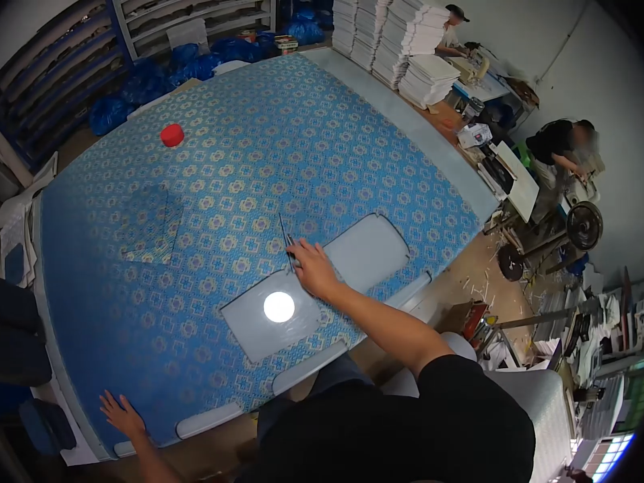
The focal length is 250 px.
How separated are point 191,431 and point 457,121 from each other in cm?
152.3

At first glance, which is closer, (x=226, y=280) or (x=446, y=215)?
(x=226, y=280)

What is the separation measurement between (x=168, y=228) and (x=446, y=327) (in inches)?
58.48

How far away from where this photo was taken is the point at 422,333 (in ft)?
1.349

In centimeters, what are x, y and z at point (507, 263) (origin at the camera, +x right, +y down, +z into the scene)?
(155.5, 18.7, 163.7)

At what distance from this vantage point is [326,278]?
0.533 metres

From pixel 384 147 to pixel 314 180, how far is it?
0.296 metres

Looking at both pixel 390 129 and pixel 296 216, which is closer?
pixel 296 216

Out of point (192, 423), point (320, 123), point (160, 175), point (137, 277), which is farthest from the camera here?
point (320, 123)

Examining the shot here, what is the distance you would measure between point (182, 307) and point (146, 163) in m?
0.530

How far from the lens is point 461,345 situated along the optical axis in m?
1.107

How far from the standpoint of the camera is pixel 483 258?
1665mm

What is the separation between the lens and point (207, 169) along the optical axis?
69.4cm

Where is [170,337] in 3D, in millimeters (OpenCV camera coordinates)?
(-383, 250, 514)

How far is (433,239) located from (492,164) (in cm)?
54.7

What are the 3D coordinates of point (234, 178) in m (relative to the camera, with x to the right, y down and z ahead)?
(-0.260, -0.190, 0.694)

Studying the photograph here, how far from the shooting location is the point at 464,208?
2.470ft

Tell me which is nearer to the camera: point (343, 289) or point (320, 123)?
point (343, 289)

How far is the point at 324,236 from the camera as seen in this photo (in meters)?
0.655

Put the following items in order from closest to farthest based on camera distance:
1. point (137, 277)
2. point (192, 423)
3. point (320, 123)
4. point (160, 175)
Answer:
1. point (192, 423)
2. point (137, 277)
3. point (160, 175)
4. point (320, 123)

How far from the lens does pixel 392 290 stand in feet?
2.084

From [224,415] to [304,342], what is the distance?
0.286 m

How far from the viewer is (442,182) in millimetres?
783
